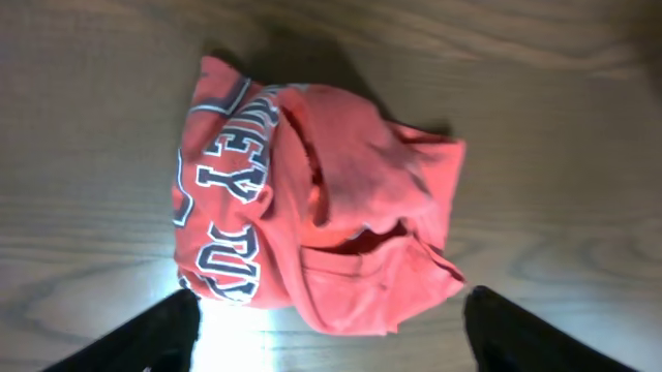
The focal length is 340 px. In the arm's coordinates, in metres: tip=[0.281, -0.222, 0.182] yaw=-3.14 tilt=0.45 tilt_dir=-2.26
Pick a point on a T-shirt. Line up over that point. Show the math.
T-shirt: at (331, 196)
Spot straight below the gripper: (275, 221)
Gap right in the image ~ 0.033 m
Gap up in the image ~ 0.016 m
Image right, in the arm's axes = (cos(yaw), sin(yaw)) = (cos(-3.14), sin(-3.14)) = (-1.000, -0.002)
Image up, in the arm's axes = (-sin(yaw), cos(yaw)) = (0.002, -1.000)
Move = gap right * image right + gap up * image up = 0.033 * (-1.000, -0.002) + 0.016 * (0.002, -1.000) = (-0.033, -0.016) m
New position = tip + move = (0.281, -0.222) + (-0.033, -0.016) = (0.248, -0.238) m
Distance to move = sqrt((-0.033)**2 + (-0.016)**2) = 0.037 m
Lined up before moving (within 0.02 m)? 0.037 >= 0.02, so no
